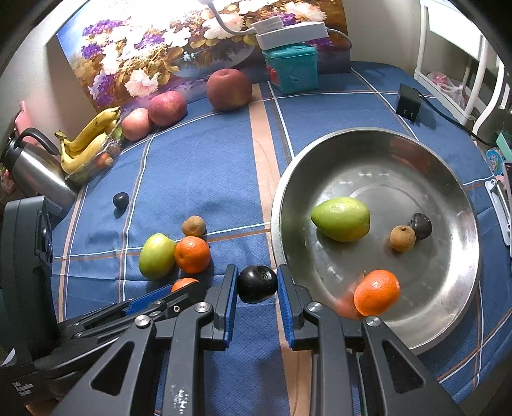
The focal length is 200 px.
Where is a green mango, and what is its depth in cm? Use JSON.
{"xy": [341, 218], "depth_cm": 14.8}
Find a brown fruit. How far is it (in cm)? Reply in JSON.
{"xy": [402, 237], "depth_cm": 13.8}
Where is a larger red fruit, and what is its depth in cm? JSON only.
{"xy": [229, 89], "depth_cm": 25.4}
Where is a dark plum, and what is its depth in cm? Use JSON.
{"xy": [421, 221], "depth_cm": 14.0}
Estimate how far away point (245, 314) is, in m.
0.16
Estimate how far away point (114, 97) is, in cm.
29.4
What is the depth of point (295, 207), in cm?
18.0
